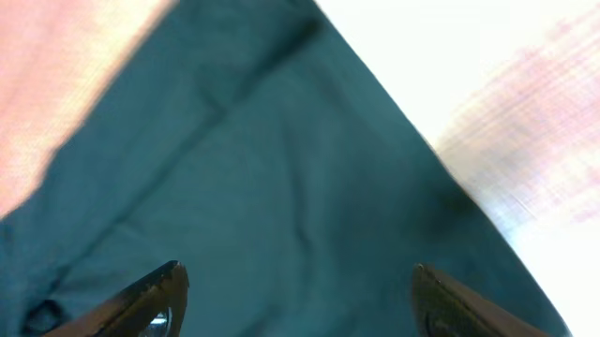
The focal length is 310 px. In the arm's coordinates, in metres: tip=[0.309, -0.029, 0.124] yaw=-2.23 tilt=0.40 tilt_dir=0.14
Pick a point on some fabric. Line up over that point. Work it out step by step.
Fabric: at (247, 167)
Where the gripper would land: (352, 188)
Offset right in the image ≈ -0.086 m
Offset up in the image ≈ 0.012 m
Image right, in the arm's axes = (cos(yaw), sin(yaw)) = (cos(-2.23), sin(-2.23)) = (-0.612, -0.790)
Image up, in the arm's axes = (-sin(yaw), cos(yaw)) = (0.790, -0.612)
Move = offset right × image right + offset up × image up = -0.086 × (-0.612, -0.790) + 0.012 × (0.790, -0.612) = (0.062, 0.061) m
Target = tip + move = (0.309, -0.029) + (0.062, 0.061) = (0.371, 0.032) m
Length of the move = √(0.062² + 0.061²) = 0.087 m
Lined up before the move (within 0.02 m)? 0.087 ≥ 0.02, so no
